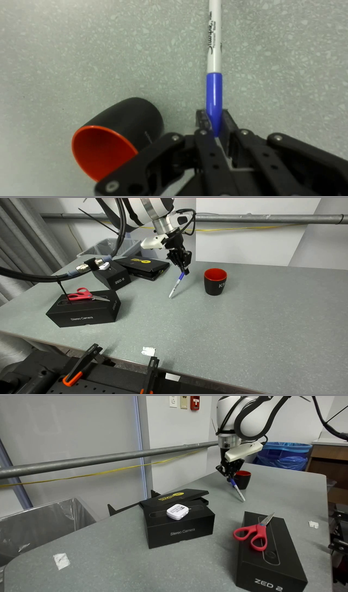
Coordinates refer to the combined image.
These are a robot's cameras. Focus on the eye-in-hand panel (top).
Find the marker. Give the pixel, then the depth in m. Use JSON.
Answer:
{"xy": [214, 54], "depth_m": 0.169}

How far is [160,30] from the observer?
0.22 metres

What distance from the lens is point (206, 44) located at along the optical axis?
0.704 feet

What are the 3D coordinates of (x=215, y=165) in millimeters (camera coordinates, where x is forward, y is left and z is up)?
(90, -19, -30)

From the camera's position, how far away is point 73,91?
305 mm

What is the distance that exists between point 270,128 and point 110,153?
0.20 meters

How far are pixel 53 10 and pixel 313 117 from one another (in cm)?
33.2

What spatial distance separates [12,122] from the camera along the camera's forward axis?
1.287 ft

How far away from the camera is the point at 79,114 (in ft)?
1.06

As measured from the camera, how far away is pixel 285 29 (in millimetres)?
186

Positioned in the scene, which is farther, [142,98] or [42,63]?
[42,63]

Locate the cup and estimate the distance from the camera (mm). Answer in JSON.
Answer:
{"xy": [139, 119], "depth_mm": 220}

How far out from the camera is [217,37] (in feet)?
0.56

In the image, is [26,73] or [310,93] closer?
[310,93]

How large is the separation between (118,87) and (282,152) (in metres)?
0.22

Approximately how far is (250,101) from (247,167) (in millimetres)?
136

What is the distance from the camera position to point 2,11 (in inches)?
10.89

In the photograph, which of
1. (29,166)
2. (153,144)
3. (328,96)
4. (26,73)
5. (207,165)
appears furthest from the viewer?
(29,166)

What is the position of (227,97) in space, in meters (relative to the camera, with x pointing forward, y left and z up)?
(0.233, -0.062, 0.002)
